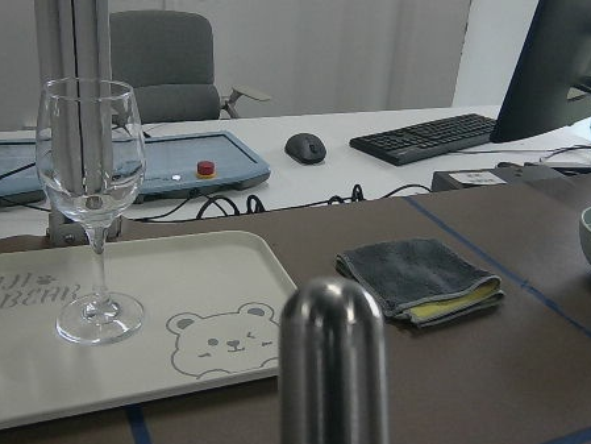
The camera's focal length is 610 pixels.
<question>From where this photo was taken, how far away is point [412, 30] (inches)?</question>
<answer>I'd estimate 92.7 inches.</answer>
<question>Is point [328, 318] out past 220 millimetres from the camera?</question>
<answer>No</answer>
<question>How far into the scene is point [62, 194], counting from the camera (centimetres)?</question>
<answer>Close to 43.6 centimetres.</answer>
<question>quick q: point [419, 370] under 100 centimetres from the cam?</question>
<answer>Yes</answer>
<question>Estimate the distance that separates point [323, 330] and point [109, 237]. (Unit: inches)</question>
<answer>Best guess: 22.4 inches.</answer>
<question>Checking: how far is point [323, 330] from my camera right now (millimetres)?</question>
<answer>Approximately 106 millimetres.</answer>
